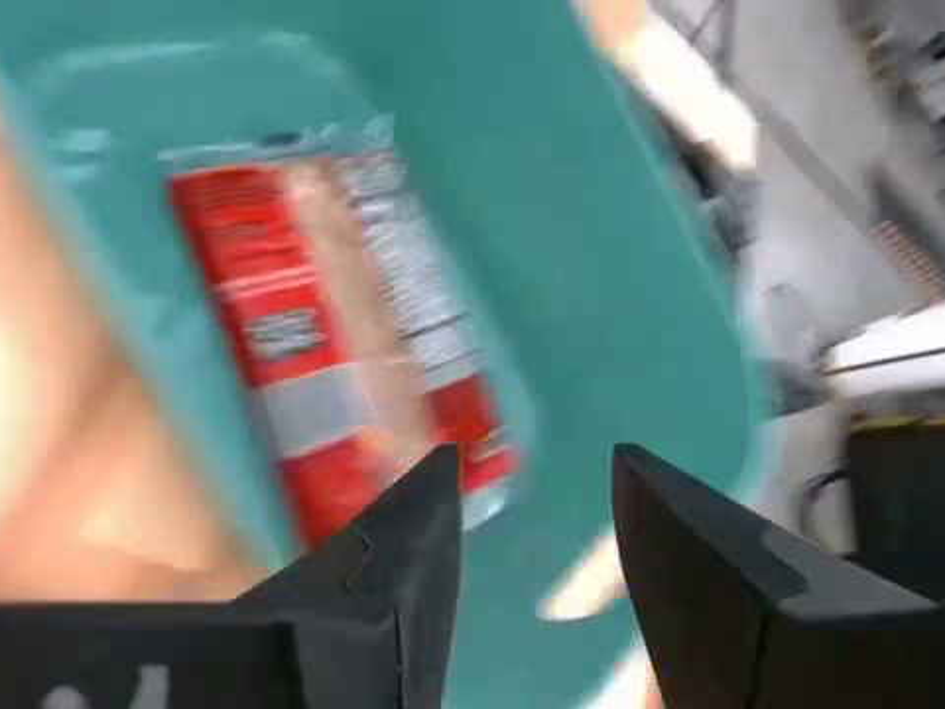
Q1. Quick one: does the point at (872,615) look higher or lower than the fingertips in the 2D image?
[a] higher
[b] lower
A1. b

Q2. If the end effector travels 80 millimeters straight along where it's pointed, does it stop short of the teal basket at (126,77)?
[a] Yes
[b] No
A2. a

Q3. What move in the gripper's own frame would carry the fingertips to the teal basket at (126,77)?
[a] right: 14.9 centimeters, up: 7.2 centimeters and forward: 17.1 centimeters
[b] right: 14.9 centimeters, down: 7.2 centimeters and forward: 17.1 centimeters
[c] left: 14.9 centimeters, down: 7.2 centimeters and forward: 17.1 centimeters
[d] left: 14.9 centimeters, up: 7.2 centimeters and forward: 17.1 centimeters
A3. d

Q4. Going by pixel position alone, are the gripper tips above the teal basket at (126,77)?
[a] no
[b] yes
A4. a

